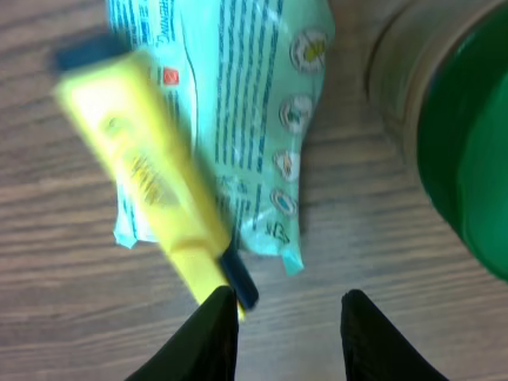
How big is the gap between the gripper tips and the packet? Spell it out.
seventy-nine millimetres
